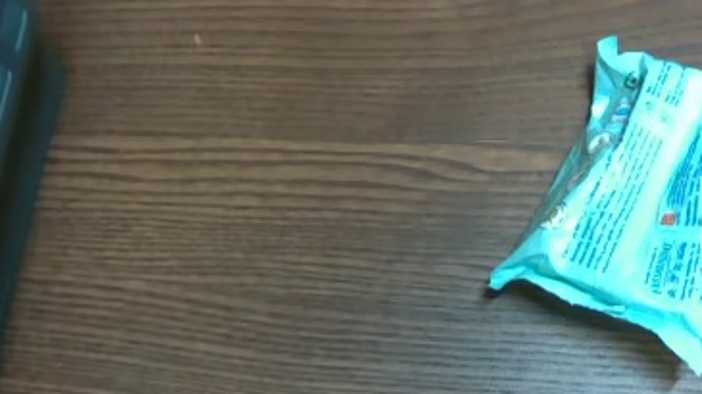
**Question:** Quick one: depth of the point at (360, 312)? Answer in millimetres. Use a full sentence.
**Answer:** The point at (360, 312) sits 247 millimeters from the camera.

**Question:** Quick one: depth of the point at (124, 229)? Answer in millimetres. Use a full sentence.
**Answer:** The point at (124, 229) sits 283 millimeters from the camera.

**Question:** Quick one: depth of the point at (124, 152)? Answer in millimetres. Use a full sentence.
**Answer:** The point at (124, 152) sits 301 millimeters from the camera.

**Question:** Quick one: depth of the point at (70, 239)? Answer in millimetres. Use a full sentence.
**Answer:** The point at (70, 239) sits 286 millimeters from the camera.

